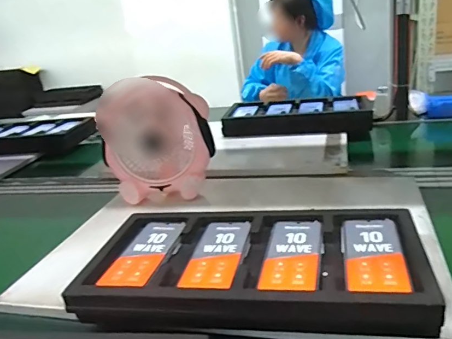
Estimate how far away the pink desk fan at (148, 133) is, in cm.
92.5
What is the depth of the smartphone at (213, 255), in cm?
60.5
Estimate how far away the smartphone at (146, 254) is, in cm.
63.3
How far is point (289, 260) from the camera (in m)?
0.577
